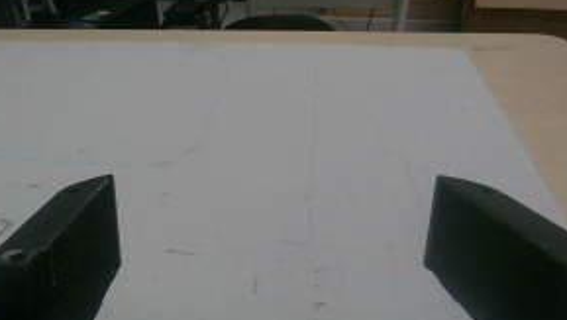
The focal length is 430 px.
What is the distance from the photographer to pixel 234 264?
19.2cm

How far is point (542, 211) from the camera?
0.23 metres

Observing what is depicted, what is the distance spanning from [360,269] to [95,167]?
0.16 meters

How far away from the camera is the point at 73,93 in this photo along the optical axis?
0.33 meters

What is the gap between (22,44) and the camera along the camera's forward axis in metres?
0.42

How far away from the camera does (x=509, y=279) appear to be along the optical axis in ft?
0.27

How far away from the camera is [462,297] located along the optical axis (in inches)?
3.73

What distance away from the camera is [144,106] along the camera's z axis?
12.20 inches

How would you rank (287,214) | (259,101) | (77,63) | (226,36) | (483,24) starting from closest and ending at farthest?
1. (287,214)
2. (259,101)
3. (77,63)
4. (226,36)
5. (483,24)

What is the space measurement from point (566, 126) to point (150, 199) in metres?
0.29

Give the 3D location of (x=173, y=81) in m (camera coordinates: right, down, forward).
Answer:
(-0.091, -0.064, 0.344)

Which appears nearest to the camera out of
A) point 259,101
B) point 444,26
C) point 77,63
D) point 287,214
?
point 287,214

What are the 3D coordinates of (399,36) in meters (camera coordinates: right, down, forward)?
(0.116, -0.126, 0.458)

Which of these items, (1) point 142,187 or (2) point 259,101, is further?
(2) point 259,101

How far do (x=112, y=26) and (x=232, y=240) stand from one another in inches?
60.12

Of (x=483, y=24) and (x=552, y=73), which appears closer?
(x=552, y=73)

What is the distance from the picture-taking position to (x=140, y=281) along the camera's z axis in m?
0.18

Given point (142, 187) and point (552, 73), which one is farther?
point (552, 73)

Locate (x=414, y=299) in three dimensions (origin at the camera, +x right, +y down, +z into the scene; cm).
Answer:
(5.3, 5.7, 18.0)

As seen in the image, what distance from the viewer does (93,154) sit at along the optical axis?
259 mm

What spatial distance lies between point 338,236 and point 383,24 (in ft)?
6.30

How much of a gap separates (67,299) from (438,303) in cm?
15.3

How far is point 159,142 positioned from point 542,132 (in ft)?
0.86
